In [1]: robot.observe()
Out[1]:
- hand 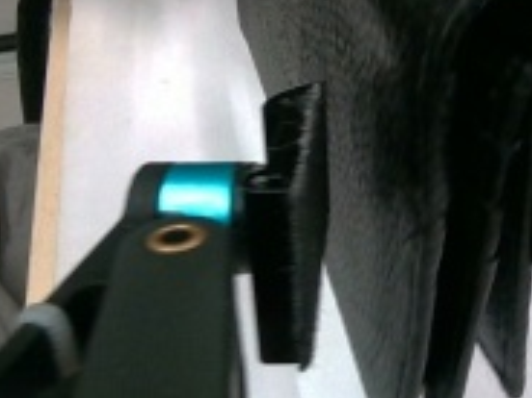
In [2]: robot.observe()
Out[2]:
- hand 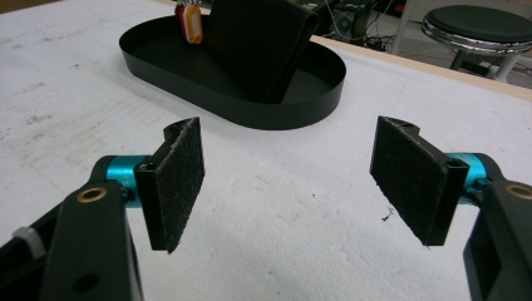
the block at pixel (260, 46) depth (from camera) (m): 0.282
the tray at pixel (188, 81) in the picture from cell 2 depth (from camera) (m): 0.267
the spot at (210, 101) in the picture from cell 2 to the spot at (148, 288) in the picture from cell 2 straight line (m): 0.169
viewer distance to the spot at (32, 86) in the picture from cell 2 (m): 0.313
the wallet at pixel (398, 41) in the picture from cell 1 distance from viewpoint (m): 0.086
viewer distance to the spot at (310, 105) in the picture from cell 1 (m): 0.102
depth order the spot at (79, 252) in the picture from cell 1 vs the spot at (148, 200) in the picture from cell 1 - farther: spot at (79, 252) in the picture from cell 1
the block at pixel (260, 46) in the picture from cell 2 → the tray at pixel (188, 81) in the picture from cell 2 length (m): 0.082
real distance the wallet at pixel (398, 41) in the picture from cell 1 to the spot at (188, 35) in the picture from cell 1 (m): 0.249
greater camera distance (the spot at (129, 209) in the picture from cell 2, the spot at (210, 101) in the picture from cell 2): spot at (210, 101) in the picture from cell 2
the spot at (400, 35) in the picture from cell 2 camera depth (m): 1.569
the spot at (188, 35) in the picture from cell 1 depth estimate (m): 0.321
